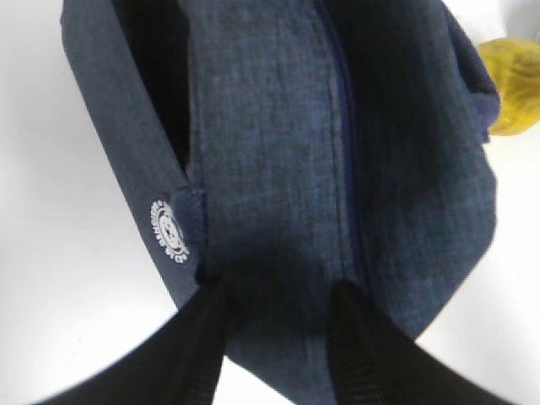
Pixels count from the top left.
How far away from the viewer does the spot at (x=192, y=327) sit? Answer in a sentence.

The z-distance from the camera to the spot at (x=192, y=327) is 8.7 cm.

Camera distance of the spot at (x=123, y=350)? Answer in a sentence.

In this image, the depth of the spot at (x=123, y=350) is roughly 27.2 cm.

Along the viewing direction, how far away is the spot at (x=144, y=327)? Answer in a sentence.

The spot at (x=144, y=327) has a depth from the camera of 27.7 cm.

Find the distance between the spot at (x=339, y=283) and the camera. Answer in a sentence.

The spot at (x=339, y=283) has a depth from the camera of 11.5 cm.

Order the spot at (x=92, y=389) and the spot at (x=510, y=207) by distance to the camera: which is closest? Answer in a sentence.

Out of the spot at (x=92, y=389) and the spot at (x=510, y=207), closest to the camera is the spot at (x=92, y=389).

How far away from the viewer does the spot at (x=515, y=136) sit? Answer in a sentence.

From where the picture was taken, the spot at (x=515, y=136) is about 36.1 cm away.

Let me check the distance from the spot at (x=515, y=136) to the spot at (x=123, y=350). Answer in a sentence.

Measured in 3D, the distance from the spot at (x=515, y=136) to the spot at (x=123, y=350) is 35.3 cm.

